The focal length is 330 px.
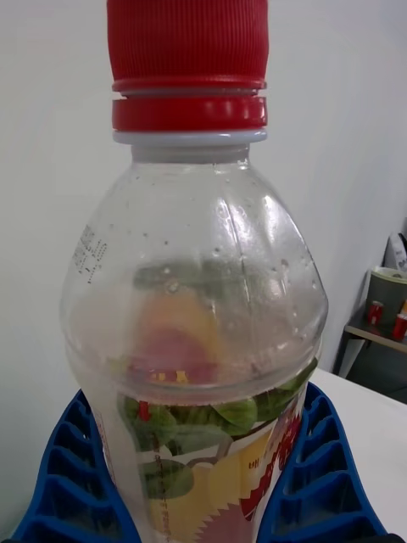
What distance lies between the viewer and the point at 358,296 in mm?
1564

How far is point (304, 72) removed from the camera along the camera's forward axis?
0.464 meters

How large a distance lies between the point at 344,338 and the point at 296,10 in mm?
1383

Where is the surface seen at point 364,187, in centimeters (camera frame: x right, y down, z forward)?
(47.3, -25.2, 96.8)

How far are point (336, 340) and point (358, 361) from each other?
3.872ft

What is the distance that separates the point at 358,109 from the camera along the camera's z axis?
0.717m

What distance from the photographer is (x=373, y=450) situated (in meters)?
0.657

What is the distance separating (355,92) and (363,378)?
1977mm

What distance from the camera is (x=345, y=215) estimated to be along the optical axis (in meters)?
0.884

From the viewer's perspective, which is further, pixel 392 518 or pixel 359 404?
pixel 359 404

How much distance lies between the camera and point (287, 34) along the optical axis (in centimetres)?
40.0

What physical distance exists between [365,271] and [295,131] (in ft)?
3.933

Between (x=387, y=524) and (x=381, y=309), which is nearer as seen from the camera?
(x=387, y=524)

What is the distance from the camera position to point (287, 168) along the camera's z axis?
0.501 metres

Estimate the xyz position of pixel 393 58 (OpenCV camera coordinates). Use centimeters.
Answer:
(47.7, -53.5, 82.5)

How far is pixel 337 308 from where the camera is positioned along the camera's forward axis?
1.187 meters

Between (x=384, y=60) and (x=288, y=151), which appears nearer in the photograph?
(x=288, y=151)

